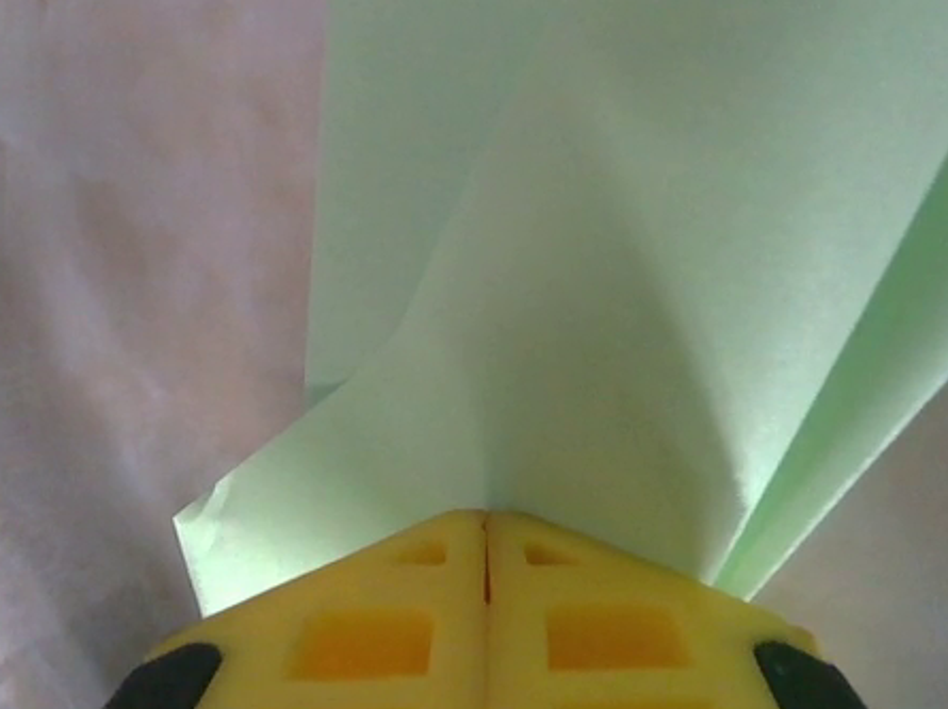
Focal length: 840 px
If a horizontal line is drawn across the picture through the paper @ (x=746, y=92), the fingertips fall below it.
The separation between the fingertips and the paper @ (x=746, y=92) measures 0.06 m.
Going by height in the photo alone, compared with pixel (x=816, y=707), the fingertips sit higher.
